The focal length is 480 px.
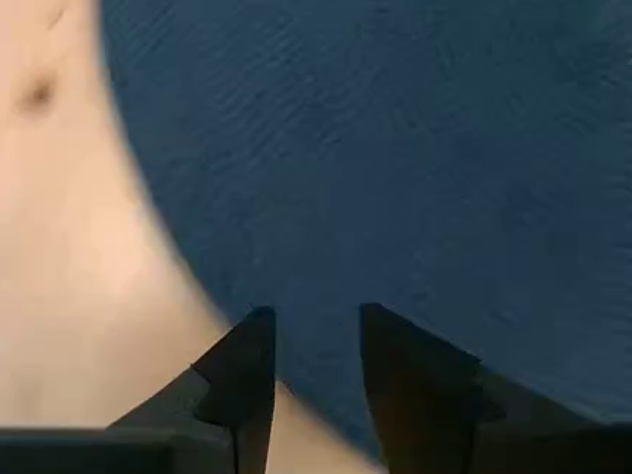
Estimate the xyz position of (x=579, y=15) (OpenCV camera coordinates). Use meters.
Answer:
(0.098, -0.083, 0.188)

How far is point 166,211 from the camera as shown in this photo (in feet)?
0.46

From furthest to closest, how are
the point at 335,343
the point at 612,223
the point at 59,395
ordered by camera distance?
the point at 612,223 > the point at 335,343 > the point at 59,395

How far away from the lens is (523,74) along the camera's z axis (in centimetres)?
17.7

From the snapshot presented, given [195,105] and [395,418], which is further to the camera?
[195,105]

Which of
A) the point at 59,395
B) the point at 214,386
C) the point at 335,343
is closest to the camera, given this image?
the point at 214,386

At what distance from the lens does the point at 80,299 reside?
0.423 feet

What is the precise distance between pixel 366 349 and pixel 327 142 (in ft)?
0.26

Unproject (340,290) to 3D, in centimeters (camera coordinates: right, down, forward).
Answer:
(0.7, 1.6, 14.6)

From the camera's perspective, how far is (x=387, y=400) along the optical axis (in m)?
0.08

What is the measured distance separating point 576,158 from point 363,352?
121 mm

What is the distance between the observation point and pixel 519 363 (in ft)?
0.49

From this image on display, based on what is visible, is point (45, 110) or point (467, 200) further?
point (467, 200)

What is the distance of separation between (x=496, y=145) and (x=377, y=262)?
60 mm

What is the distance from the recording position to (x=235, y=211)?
14.3cm

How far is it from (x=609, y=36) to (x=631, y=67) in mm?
14

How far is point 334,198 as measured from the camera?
15.1 centimetres

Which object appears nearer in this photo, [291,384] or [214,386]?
[214,386]

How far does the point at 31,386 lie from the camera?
121 mm

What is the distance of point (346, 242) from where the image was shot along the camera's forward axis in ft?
0.49

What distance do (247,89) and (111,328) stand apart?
3.32 inches

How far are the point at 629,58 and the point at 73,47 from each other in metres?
0.20

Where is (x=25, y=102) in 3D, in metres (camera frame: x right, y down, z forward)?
(-0.087, -0.040, 0.135)
